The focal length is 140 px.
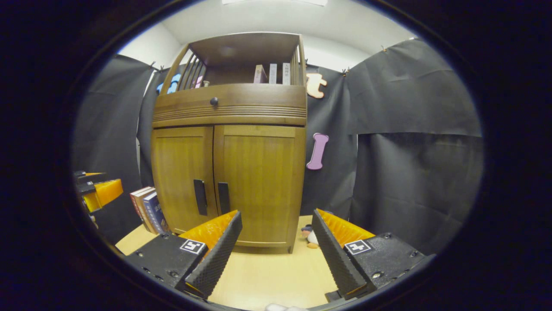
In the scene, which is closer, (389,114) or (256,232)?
(256,232)

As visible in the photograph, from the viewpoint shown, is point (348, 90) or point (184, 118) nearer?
point (184, 118)

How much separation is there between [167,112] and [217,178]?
0.34 metres

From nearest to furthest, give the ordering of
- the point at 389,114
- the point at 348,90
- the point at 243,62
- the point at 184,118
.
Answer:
the point at 184,118
the point at 389,114
the point at 243,62
the point at 348,90

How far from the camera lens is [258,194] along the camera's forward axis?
1.372 feet

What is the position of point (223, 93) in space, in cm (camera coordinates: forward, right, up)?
(37.3, -17.1, 24.0)

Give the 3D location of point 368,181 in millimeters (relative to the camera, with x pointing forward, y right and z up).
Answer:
(793, 642, -175)

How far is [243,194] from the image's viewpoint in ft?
1.36

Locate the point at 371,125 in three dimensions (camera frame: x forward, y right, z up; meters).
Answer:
(0.744, 0.639, 0.253)

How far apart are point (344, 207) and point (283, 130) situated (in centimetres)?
102.3

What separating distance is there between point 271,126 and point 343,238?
363 mm

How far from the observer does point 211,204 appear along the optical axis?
409 mm

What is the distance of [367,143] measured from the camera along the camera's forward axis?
82.3 centimetres

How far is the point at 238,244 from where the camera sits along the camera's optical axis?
45.0 cm

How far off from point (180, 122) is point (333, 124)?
1.02 m

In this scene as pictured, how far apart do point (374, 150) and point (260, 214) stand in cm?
79.9

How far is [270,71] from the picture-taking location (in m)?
0.59

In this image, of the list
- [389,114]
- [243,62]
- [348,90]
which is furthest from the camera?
[348,90]

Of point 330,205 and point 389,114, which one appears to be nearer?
point 389,114

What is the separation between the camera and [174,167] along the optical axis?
0.38 metres

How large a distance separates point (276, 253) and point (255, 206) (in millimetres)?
335

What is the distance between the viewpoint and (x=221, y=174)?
40.1 centimetres

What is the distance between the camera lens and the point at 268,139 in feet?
1.30
